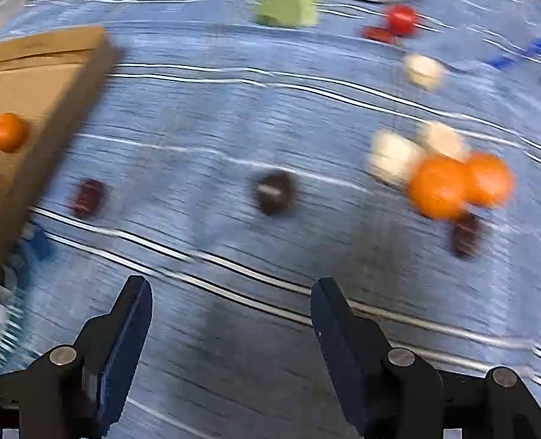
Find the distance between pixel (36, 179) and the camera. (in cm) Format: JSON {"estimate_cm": 21.6}
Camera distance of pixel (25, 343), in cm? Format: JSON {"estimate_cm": 16.9}
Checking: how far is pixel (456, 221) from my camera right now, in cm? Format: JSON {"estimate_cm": 18.7}
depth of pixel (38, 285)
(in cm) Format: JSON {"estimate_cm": 18.8}
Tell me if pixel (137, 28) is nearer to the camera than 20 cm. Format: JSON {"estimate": false}
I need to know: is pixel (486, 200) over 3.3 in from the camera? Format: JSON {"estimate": true}
